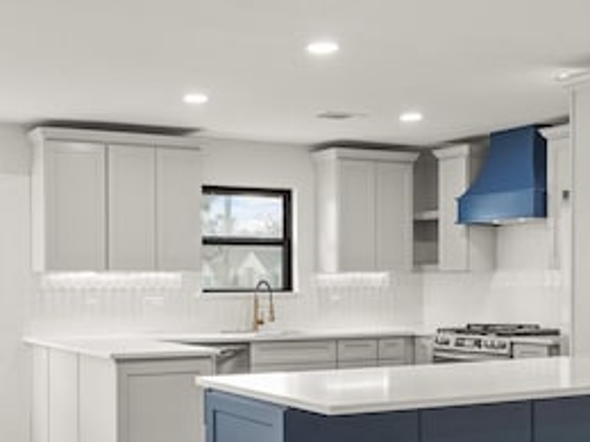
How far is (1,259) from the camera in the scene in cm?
646

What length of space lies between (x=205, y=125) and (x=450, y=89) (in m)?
1.85

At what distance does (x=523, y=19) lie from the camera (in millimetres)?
4327

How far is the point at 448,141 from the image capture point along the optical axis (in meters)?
7.83

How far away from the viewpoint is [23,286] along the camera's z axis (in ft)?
21.3

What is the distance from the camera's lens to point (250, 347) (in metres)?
6.74

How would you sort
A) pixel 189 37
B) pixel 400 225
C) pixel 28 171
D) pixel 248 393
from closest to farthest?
pixel 248 393 → pixel 189 37 → pixel 28 171 → pixel 400 225

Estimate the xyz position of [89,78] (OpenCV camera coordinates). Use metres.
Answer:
(-1.13, -0.79, 5.10)

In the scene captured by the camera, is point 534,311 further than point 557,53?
Yes

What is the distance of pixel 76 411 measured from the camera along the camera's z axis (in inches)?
223

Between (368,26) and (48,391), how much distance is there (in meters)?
3.35

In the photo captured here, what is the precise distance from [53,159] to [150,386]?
1.86 meters

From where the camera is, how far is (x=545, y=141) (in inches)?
276

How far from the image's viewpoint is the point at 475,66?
17.1 ft

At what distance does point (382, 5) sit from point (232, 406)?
69.5 inches

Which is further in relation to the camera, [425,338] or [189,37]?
[425,338]

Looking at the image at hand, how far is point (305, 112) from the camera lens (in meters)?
6.40

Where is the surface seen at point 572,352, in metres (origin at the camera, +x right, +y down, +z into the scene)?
(1.42, 0.69, 5.11)

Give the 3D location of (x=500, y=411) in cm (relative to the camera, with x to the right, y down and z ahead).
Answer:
(82, 78, 396)

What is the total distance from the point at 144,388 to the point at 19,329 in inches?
65.4

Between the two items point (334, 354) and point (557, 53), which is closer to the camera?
point (557, 53)

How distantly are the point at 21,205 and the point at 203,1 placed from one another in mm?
3200

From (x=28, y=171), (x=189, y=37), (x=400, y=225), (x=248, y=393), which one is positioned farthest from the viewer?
(x=400, y=225)
